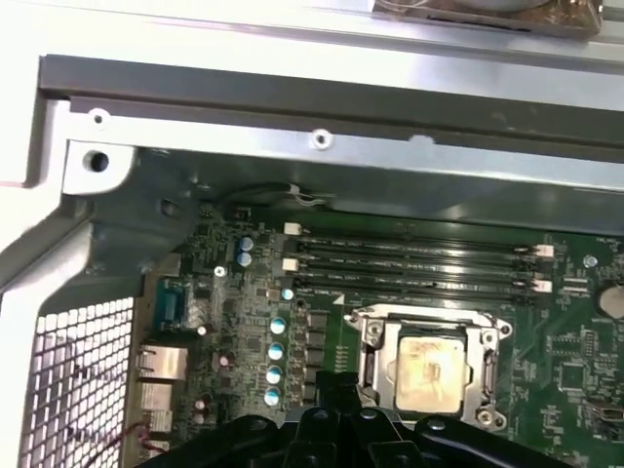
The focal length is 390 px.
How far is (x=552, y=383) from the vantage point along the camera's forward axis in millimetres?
235

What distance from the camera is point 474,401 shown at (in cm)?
22.6

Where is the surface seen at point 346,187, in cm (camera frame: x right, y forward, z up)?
(1.7, 17.9, 2.3)

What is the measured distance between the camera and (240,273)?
232 millimetres

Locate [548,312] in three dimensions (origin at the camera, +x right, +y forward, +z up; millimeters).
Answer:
(148, 238, -46)

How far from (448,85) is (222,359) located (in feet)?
0.771

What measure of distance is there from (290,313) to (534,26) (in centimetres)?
25.7

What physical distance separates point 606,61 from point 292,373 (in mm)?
306

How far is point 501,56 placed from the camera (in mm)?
273

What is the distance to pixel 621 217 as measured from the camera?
186mm

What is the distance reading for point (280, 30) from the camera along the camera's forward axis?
0.267m

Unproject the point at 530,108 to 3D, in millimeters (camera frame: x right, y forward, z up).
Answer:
(50, 87, 30)

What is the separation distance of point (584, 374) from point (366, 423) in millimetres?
202

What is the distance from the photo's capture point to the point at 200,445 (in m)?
0.097

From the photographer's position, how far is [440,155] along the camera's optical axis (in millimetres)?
88

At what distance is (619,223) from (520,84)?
0.123 m

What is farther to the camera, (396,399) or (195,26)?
(195,26)

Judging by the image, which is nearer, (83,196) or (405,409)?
(83,196)

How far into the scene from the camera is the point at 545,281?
21.9cm

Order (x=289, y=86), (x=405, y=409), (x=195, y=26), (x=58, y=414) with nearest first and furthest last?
1. (x=289, y=86)
2. (x=58, y=414)
3. (x=405, y=409)
4. (x=195, y=26)

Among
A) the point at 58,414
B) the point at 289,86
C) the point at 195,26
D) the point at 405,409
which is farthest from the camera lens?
the point at 195,26

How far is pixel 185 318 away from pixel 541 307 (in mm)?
217
